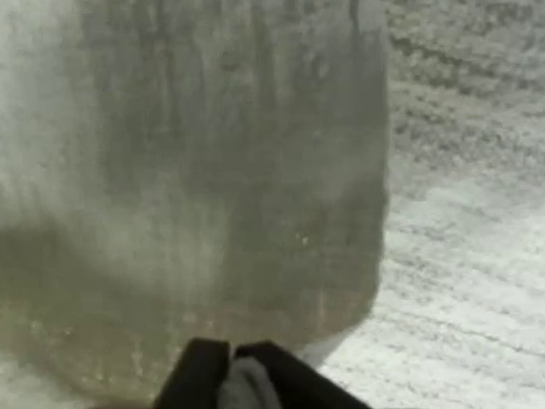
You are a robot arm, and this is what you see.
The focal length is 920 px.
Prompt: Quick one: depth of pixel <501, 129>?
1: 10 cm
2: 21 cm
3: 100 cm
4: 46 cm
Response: 2

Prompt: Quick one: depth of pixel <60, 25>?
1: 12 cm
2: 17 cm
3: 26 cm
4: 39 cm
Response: 2

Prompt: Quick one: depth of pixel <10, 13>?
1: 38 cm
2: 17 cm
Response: 2

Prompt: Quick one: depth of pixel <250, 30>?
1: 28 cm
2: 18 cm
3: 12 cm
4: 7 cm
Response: 2

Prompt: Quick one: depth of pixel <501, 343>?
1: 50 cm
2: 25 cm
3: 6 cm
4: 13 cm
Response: 2

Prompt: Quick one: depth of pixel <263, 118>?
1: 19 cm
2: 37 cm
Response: 1

